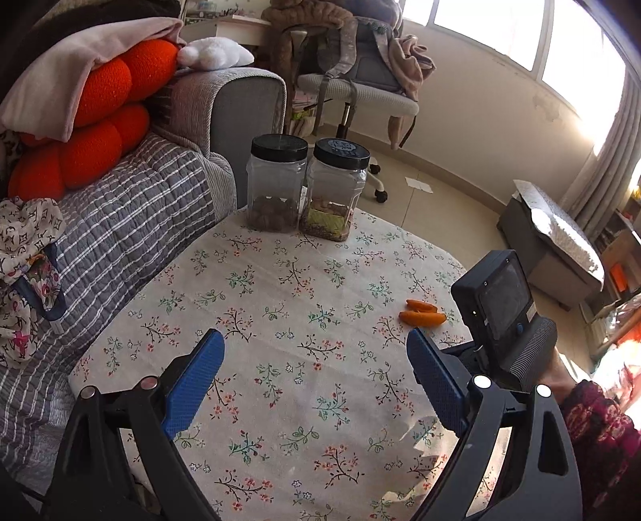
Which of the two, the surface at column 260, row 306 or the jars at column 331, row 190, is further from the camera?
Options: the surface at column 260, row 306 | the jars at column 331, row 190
the jars at column 331, row 190
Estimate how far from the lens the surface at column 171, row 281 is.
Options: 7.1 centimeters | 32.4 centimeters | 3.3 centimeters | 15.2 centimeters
32.4 centimeters
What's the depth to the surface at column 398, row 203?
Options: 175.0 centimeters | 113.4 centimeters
113.4 centimeters
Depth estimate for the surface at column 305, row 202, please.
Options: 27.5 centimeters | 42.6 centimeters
42.6 centimeters
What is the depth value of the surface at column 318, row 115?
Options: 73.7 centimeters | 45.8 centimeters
73.7 centimeters
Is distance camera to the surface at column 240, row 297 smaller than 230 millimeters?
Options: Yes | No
No
